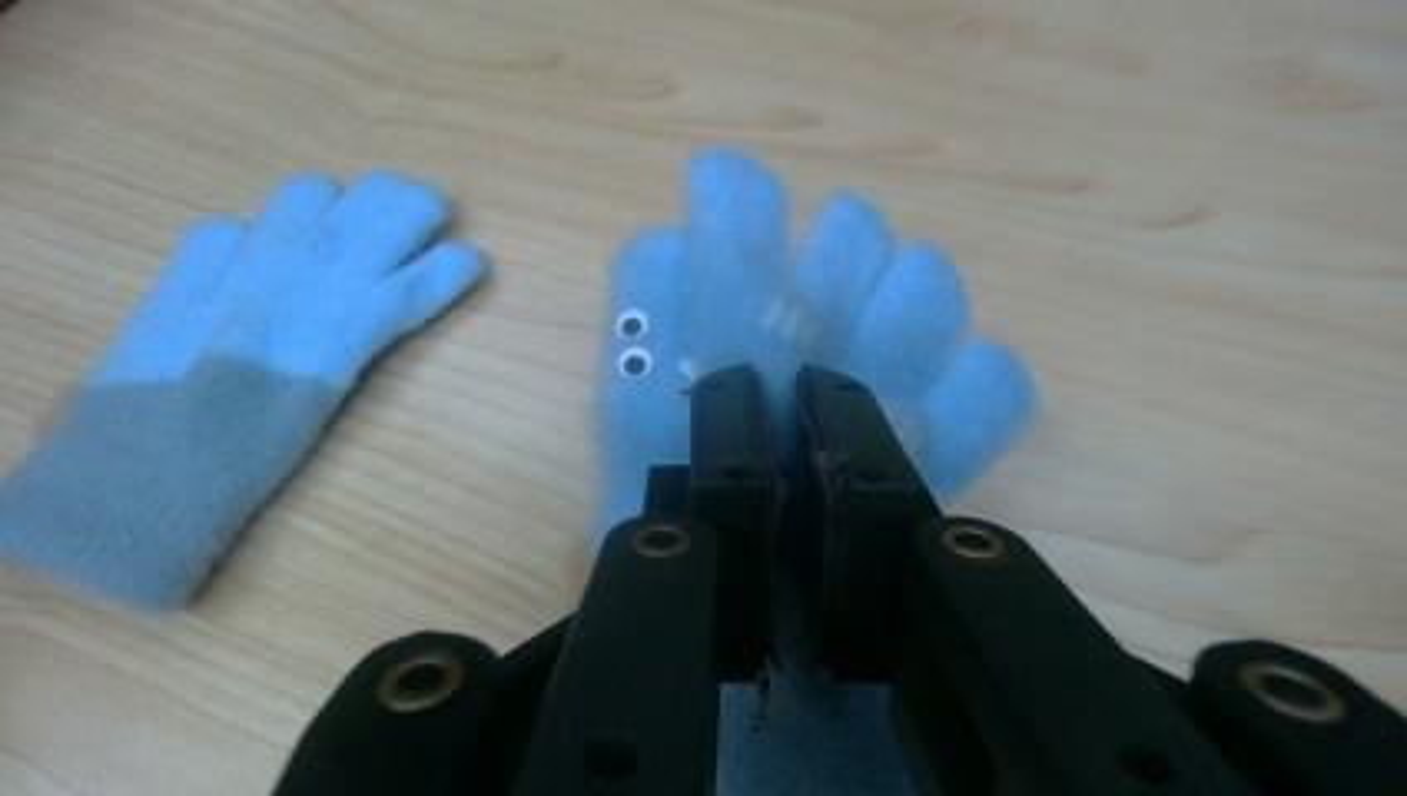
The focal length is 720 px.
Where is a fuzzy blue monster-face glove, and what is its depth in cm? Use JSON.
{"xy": [290, 290], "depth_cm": 19.0}
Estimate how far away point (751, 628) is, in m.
0.08
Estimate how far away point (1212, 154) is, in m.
0.22
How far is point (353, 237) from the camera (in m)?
0.20
